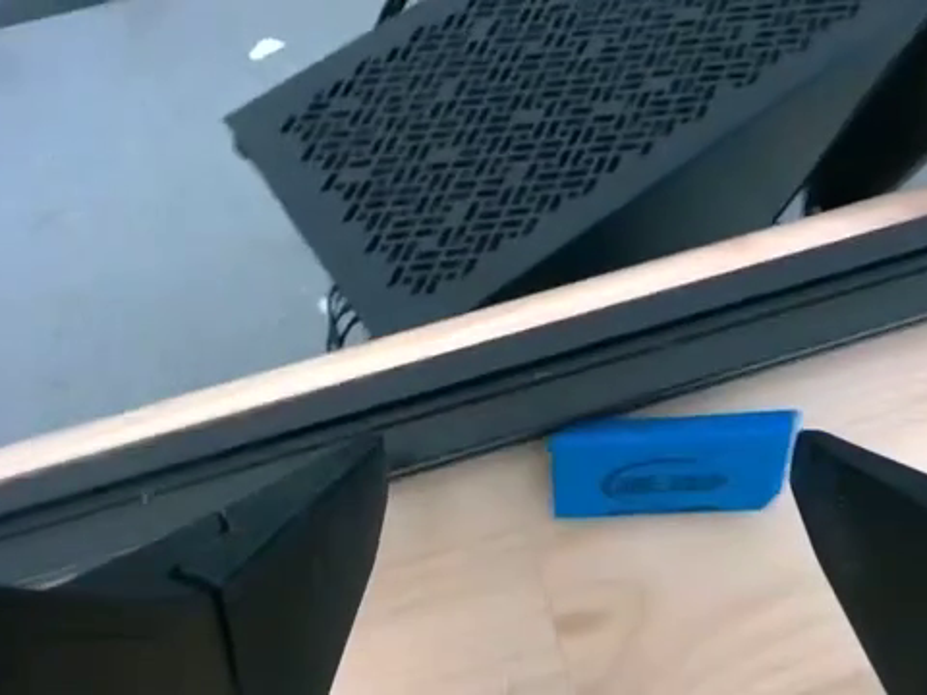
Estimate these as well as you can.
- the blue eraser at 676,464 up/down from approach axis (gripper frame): Down: 1.0 centimeters.
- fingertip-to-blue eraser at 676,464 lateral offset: Right: 1.9 centimeters.
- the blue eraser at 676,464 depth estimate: 12.5 centimeters.
